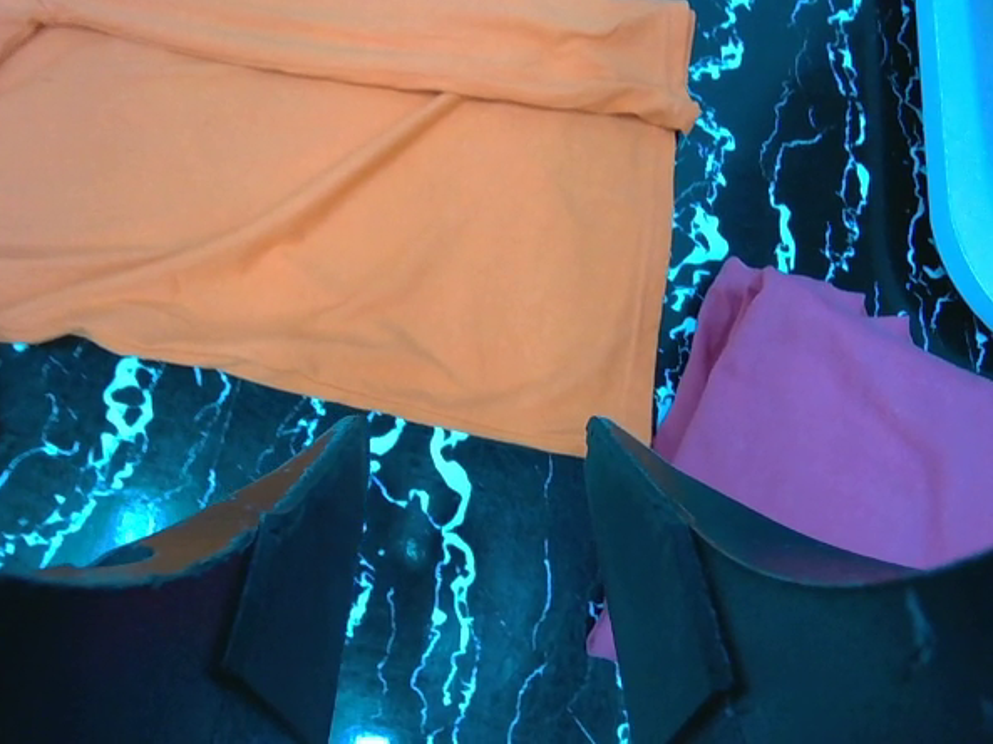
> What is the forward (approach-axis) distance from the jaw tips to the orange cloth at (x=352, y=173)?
About 24.0 cm.
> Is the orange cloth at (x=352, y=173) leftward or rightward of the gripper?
Left.
